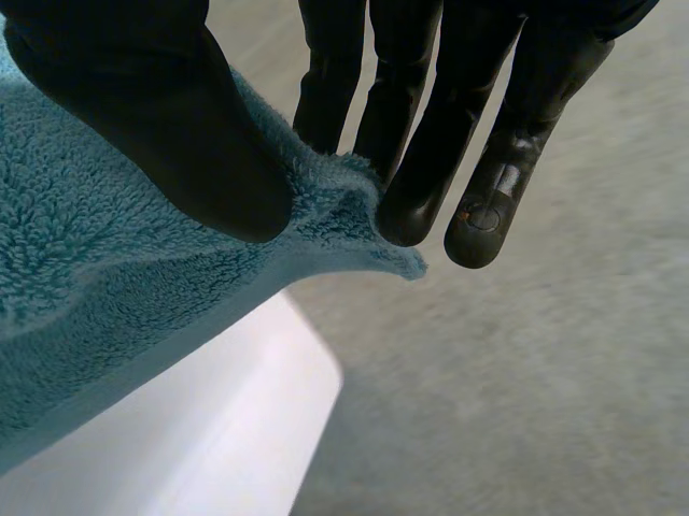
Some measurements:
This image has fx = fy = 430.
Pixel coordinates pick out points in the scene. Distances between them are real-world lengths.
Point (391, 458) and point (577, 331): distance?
I'd say 42.9 cm.
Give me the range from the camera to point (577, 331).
Approximately 68.1 cm.
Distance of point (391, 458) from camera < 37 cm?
No.
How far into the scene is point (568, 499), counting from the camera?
I'd estimate 77.0 cm.
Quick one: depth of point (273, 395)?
Maybe 61.2 cm.
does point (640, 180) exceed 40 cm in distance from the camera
Yes.
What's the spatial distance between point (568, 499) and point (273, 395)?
About 59.2 cm apart.
